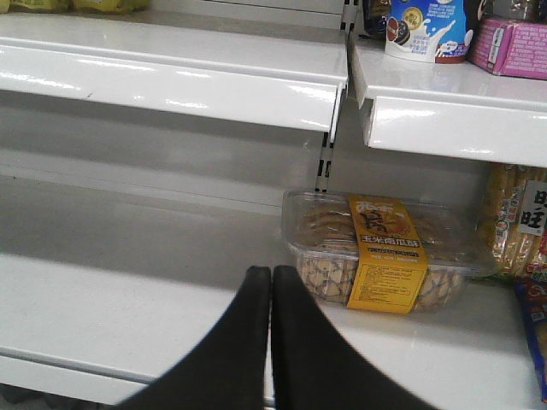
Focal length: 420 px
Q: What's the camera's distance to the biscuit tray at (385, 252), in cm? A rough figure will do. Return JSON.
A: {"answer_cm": 46}
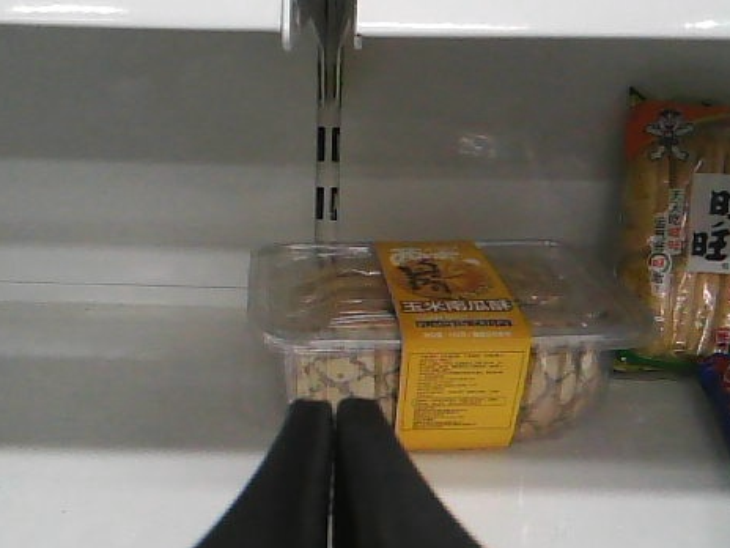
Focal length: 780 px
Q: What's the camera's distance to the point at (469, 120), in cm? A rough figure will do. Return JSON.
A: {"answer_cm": 60}
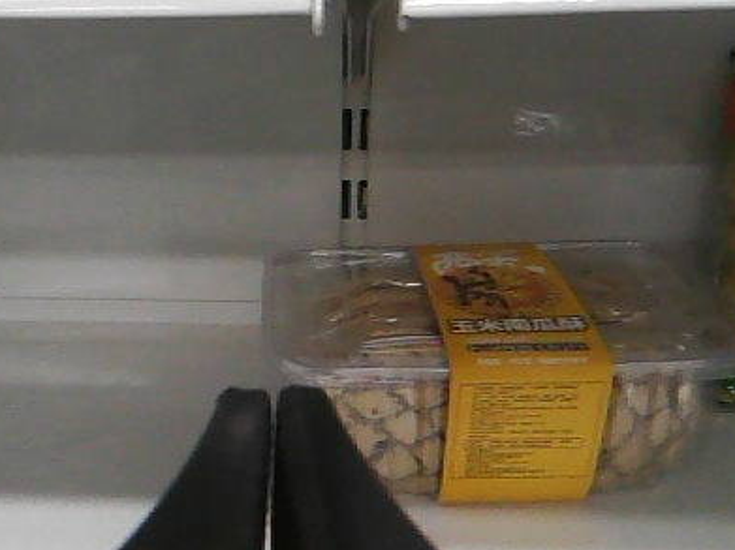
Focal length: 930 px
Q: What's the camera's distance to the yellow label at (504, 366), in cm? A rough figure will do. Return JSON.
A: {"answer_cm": 43}
